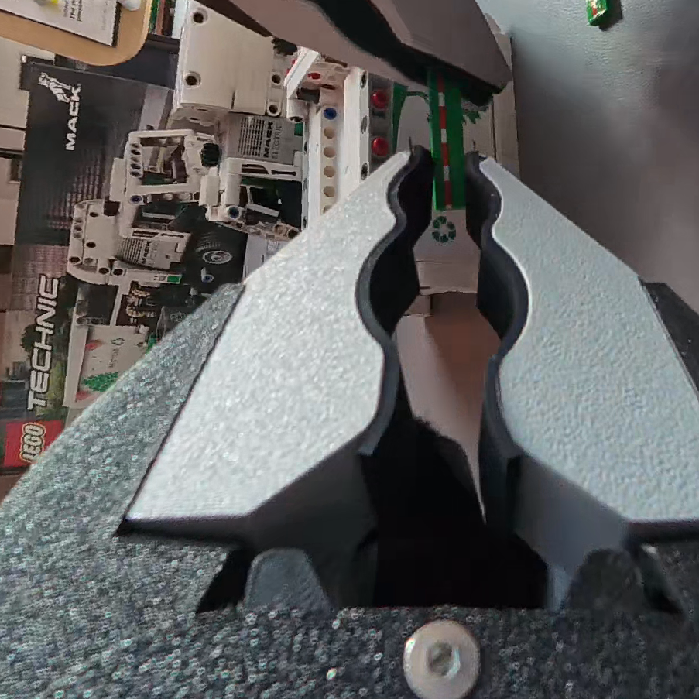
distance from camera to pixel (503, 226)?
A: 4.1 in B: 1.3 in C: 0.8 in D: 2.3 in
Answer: A: 4.1 in
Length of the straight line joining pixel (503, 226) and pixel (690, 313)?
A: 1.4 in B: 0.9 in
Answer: A: 1.4 in
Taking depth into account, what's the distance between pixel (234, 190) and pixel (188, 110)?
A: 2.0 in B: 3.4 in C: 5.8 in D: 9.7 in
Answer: A: 2.0 in
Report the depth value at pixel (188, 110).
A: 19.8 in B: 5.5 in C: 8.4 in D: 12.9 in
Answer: D: 12.9 in
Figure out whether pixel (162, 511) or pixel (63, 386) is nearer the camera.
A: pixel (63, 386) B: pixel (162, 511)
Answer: B: pixel (162, 511)
